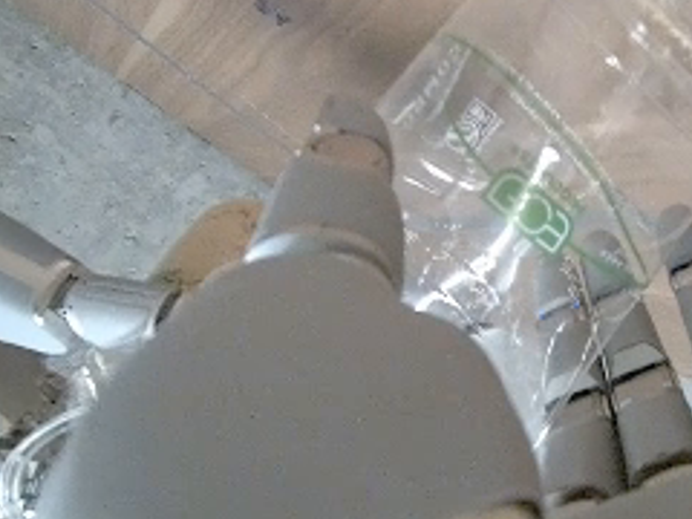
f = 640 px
- Give me the depth of pixel (128, 252). Answer in a sentence.
- It's roughly 36.1 inches from the lens.
- How far are pixel (73, 38) and pixel (537, 1) from each other? Answer in a sentence.
- The distance is about 30.5 inches.
- which one is more distant pixel (108, 286) or pixel (687, 145)
Tell me briefly.
- Probably pixel (108, 286).
- How far is pixel (687, 145) to pixel (128, 252)? Answer in a sentence.
- My estimate is 33.4 inches.
